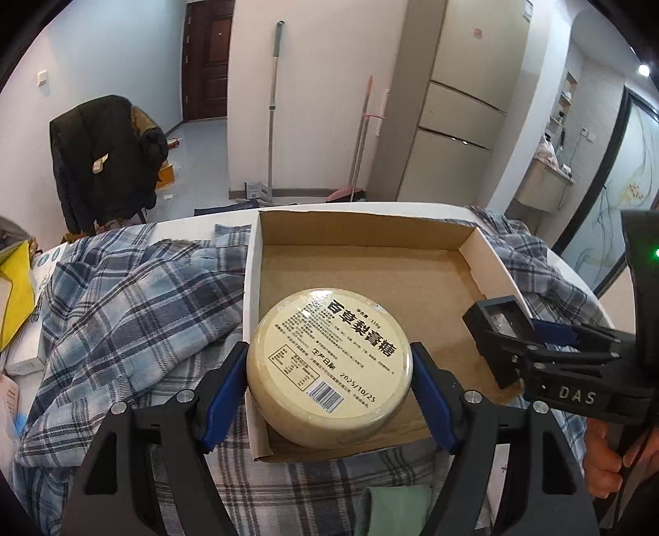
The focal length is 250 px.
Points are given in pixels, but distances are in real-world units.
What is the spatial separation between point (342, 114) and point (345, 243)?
1.402 m

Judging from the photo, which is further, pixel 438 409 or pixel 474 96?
pixel 474 96

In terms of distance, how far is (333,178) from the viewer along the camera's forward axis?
1.619 m

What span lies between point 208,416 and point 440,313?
20.6 centimetres

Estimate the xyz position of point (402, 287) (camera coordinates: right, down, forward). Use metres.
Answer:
(0.068, 0.008, 0.228)

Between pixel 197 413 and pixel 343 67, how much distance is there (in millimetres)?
1584

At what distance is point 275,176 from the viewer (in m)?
1.527

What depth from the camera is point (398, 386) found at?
8.8 cm

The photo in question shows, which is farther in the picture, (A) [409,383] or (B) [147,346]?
(B) [147,346]

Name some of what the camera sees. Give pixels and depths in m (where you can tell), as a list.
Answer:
- dark jacket (102,160)
- round cream tin (329,366): 0.091 m
- blue plaid cloth (136,296): 0.160 m
- shallow cardboard box (361,248): 0.250 m

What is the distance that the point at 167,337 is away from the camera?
0.157 m

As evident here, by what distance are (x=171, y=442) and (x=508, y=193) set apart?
2.003 m

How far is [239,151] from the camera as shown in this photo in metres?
1.356

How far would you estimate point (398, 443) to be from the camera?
114mm

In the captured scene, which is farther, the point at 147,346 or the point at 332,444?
the point at 147,346

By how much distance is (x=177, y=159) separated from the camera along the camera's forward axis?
201.6cm

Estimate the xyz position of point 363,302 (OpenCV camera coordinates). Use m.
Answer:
(0.015, 0.011, 0.115)

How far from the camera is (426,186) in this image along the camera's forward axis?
4.053 feet
